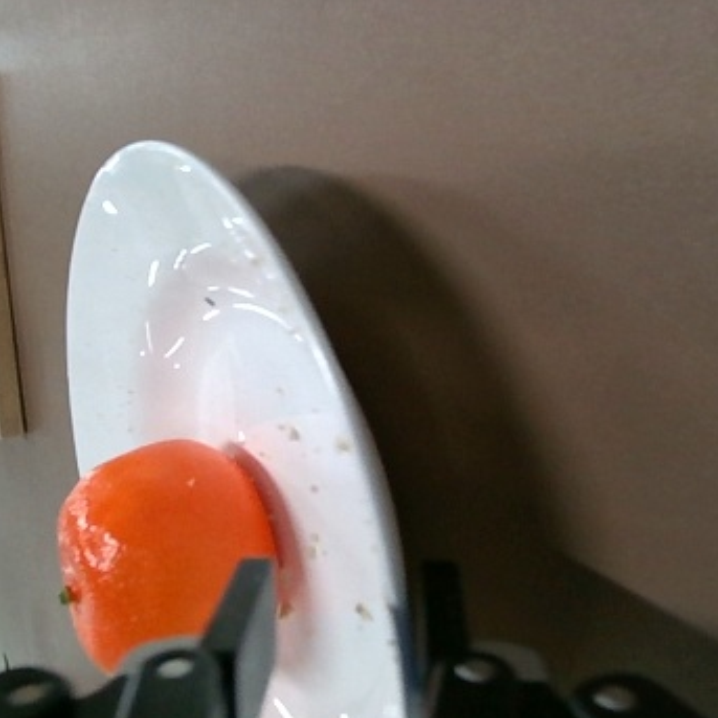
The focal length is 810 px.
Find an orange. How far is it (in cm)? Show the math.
Position in the image: (155, 530)
Endpoints: (65, 584), (262, 502)
Size in the image = sqrt((262 - 65)**2 + (584 - 502)**2) = 213 px
Physical size ~ 5.9 cm
Distance = focal length * physical size / size in the image = 810 * 5.9 / 213 = 22.4 cm
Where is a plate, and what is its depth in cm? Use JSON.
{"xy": [193, 331], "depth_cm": 25.7}
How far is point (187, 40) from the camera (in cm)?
26.5
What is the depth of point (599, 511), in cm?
15.8
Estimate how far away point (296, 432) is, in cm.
22.4
